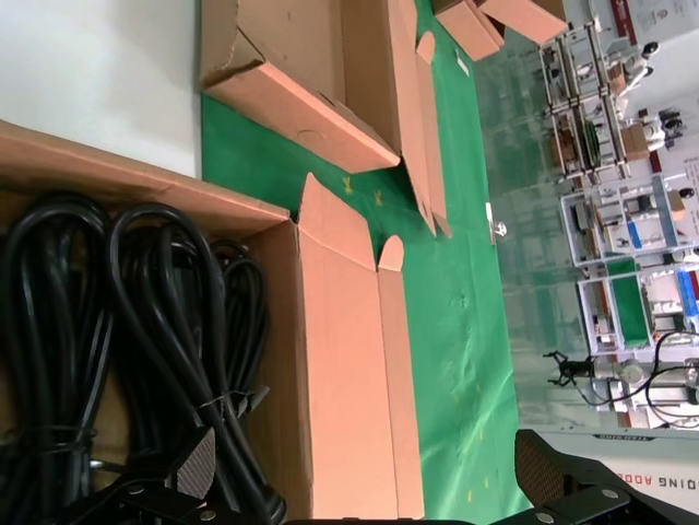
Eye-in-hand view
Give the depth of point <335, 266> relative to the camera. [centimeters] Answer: I'd estimate 32.1 cm.
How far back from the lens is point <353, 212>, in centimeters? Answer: Around 37.4 cm.
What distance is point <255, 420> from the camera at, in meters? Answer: The depth is 0.253 m.
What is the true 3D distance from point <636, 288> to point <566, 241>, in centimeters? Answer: Approximately 100.2 cm.
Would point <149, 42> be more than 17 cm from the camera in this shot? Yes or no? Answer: Yes
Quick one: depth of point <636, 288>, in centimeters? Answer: Estimated at 418.4 cm.
